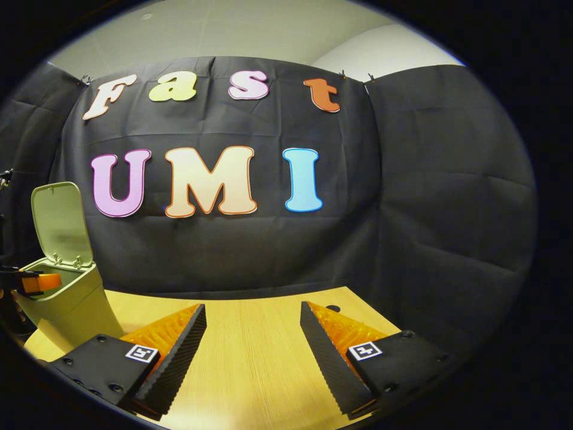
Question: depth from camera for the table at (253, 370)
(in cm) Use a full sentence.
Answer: From where the picture was taken, the table at (253, 370) is about 30.5 centimeters away.

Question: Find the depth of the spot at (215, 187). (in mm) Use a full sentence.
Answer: The spot at (215, 187) sits 702 millimeters from the camera.

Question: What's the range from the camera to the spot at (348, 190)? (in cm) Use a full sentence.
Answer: The z-distance from the camera to the spot at (348, 190) is 91.3 centimeters.

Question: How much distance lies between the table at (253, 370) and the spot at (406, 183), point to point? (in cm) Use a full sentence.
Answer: The distance separating the table at (253, 370) and the spot at (406, 183) is roughly 105.8 centimeters.

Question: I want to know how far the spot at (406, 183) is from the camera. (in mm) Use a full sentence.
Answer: The z-distance from the camera to the spot at (406, 183) is 867 millimeters.

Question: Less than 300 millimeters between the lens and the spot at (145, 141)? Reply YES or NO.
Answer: NO

